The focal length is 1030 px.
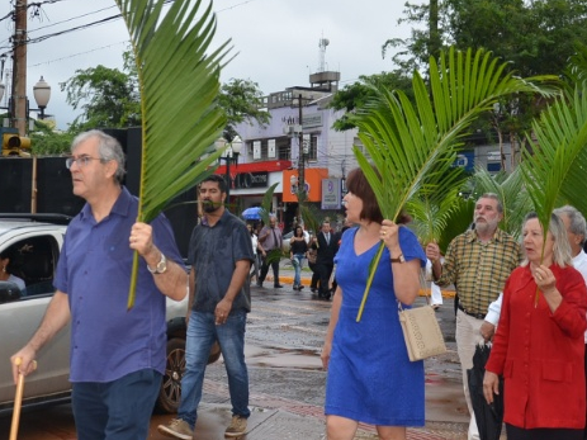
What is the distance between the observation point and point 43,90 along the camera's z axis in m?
22.9

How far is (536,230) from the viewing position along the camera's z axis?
5.18 meters

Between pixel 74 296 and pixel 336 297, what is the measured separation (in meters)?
1.52

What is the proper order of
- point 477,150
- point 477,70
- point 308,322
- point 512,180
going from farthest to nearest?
point 477,150
point 308,322
point 512,180
point 477,70

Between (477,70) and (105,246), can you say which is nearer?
(105,246)

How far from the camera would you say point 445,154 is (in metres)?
5.48

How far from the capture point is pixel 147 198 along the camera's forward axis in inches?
167

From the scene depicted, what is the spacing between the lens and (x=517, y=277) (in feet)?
17.4

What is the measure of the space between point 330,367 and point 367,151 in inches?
44.6

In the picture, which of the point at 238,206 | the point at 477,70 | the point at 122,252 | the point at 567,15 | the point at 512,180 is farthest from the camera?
the point at 567,15

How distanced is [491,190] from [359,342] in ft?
23.5

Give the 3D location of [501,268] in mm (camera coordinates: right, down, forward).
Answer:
(1330, 308, 6864)

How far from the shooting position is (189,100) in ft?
14.2

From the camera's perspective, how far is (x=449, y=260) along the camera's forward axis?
7.11m

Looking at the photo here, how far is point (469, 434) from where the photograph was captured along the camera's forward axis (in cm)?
731

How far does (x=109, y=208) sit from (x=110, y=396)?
81cm

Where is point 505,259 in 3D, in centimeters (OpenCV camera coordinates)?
(135, 25, 687)

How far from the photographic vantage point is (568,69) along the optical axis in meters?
6.67

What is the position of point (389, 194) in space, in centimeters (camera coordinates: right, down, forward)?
(47, -13, 512)

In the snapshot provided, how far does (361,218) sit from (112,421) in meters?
1.67

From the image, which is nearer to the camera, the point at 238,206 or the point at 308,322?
the point at 308,322

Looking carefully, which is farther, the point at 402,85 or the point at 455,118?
the point at 402,85

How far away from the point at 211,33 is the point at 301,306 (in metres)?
16.6
